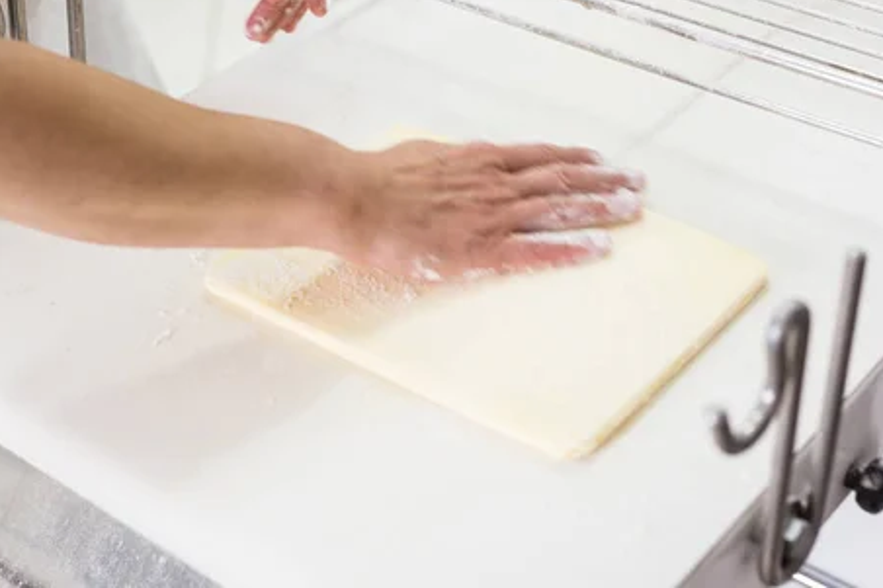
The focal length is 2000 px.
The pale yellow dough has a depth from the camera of 1.2 m.
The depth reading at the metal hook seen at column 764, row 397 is 1.0 m.
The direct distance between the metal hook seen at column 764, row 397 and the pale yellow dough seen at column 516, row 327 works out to 0.2 m.
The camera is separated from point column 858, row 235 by 1.3 m.
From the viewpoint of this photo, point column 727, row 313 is 1.2 m away.
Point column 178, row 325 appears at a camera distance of 1.3 m.
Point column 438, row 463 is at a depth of 1.2 m.
